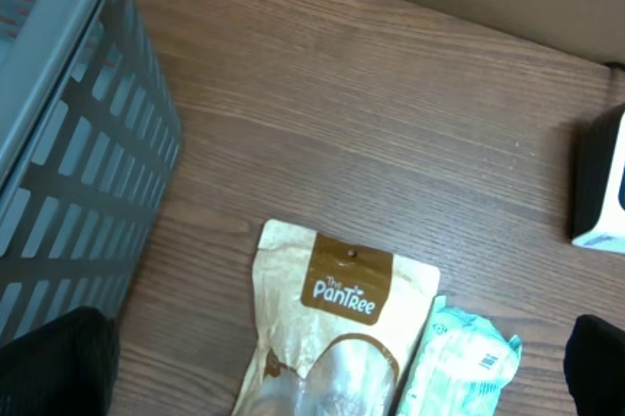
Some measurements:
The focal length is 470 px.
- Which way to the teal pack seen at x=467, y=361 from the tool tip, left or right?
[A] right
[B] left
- A
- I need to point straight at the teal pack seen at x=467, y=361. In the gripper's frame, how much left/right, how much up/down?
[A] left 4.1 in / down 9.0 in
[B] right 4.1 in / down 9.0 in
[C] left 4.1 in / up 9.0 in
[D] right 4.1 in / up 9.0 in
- B
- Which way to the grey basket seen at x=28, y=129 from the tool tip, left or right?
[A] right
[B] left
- B
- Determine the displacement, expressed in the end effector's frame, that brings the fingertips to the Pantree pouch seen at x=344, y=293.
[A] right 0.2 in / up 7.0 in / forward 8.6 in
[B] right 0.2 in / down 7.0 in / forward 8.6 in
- B
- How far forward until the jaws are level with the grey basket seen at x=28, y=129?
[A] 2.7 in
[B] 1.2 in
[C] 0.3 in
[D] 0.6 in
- A
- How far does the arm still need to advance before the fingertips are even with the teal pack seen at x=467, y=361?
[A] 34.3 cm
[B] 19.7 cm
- B
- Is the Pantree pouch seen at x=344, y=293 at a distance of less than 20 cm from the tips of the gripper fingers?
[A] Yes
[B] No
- B
